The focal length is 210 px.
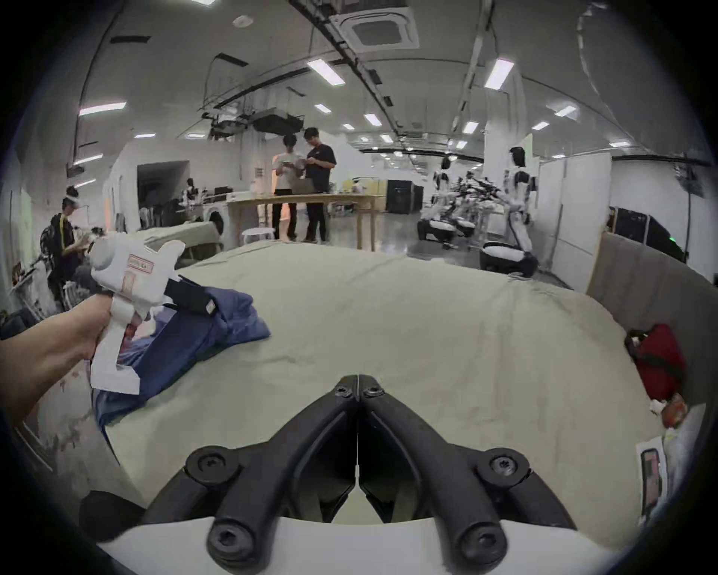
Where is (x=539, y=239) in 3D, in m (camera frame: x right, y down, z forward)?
(3.014, -0.815, 2.650)

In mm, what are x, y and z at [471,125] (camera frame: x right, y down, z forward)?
(3511, -5087, 4770)

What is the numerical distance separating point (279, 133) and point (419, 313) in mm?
7993

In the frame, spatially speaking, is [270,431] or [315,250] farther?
[315,250]

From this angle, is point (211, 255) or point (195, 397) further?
point (211, 255)

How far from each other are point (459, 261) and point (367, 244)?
4.818ft

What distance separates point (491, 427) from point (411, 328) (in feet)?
0.915

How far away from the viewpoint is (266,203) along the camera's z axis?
1.993 metres

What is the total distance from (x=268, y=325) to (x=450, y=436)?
0.423 meters

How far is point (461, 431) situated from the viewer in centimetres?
23.5

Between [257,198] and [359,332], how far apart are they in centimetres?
222.4

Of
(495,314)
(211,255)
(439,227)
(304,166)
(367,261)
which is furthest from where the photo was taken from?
(439,227)

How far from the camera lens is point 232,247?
239.0 centimetres

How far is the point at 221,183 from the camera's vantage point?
5814 mm

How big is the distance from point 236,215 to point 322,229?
117.3cm

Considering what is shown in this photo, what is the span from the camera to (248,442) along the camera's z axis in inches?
8.12

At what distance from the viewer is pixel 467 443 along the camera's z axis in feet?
0.708

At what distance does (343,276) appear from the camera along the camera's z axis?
2.496ft

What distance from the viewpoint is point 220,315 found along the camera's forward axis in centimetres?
34.8

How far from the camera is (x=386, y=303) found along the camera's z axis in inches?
23.09

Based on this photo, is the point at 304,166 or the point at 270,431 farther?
the point at 304,166

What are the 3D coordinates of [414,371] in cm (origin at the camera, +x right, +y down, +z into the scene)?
(9.8, 14.9, 35.3)

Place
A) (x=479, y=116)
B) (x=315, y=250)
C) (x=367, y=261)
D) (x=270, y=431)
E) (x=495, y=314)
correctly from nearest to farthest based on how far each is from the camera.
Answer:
(x=270, y=431)
(x=495, y=314)
(x=367, y=261)
(x=315, y=250)
(x=479, y=116)
